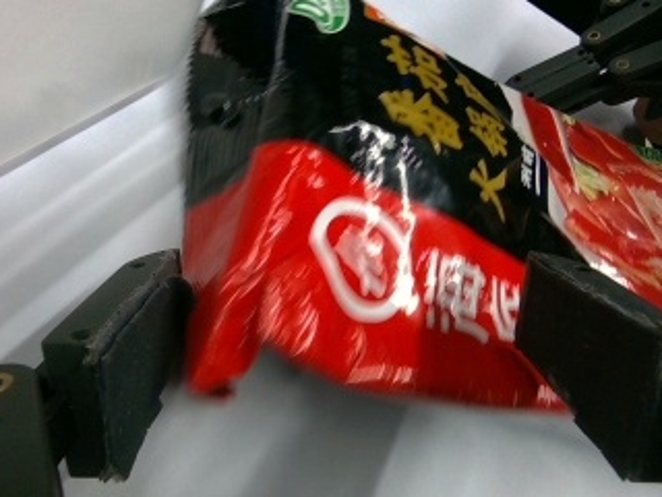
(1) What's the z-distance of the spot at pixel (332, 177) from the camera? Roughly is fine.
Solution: 9 cm
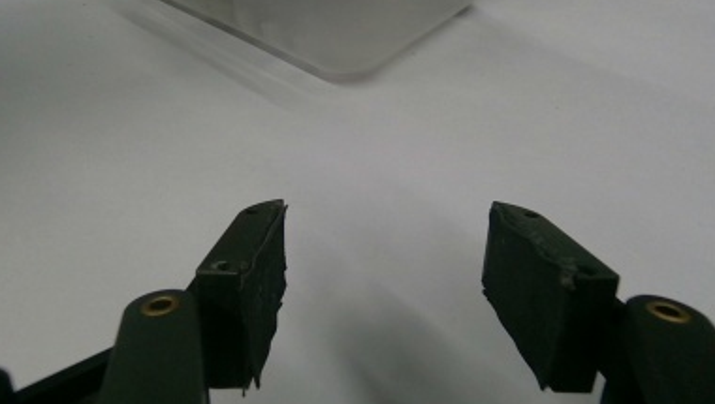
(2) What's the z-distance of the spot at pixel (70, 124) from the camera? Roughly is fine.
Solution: 20 cm
